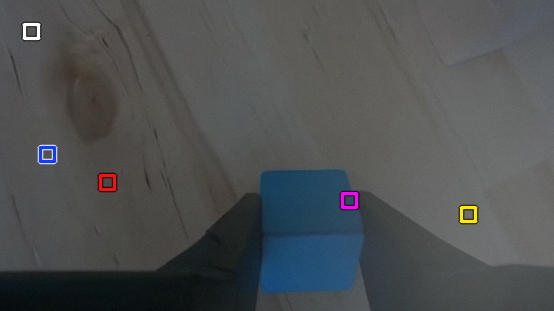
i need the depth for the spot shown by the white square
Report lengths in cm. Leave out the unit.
11.6
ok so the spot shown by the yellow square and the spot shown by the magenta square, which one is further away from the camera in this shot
spot shown by the yellow square
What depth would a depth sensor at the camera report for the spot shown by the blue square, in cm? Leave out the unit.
11.0
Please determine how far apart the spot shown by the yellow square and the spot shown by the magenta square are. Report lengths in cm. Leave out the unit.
5.5
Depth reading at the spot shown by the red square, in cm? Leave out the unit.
11.1
